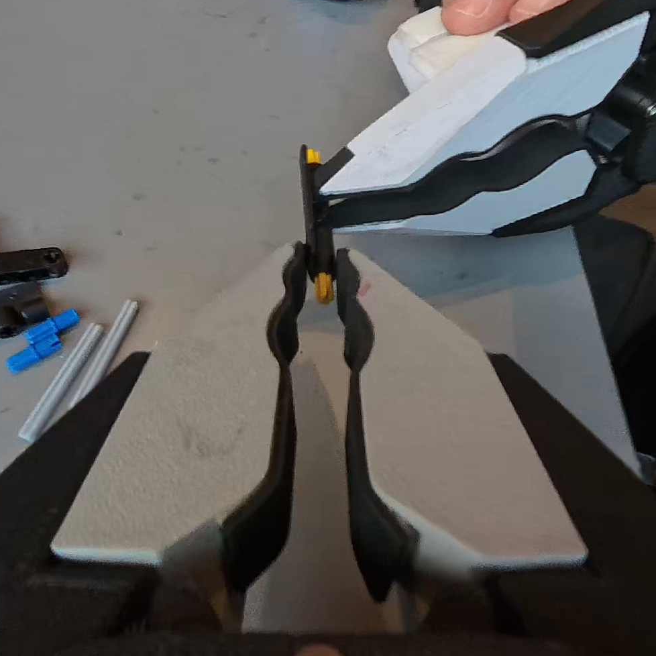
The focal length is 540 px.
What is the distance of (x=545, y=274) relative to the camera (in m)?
0.233

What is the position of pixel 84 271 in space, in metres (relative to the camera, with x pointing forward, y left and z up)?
(0.182, 0.083, 0.020)

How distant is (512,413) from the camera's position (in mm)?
84

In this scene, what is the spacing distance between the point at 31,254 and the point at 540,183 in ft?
0.550

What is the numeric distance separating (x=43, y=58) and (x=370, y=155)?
0.156 meters

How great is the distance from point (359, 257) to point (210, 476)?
0.065m

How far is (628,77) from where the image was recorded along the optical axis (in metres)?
0.171

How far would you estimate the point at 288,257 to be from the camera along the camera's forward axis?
123mm

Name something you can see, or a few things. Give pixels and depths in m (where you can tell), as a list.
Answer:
- grey table (70,76): 0.212 m
- small blue pin (42,345): 0.164 m
- yellow axle (326,288)

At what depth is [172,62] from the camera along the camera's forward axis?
0.228m

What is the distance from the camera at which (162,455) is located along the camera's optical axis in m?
0.077

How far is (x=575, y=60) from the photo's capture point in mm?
143

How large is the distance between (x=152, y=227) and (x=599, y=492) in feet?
0.553

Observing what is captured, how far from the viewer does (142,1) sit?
0.239 metres

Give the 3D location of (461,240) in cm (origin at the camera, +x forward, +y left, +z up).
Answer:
(22.8, -5.7, 3.8)
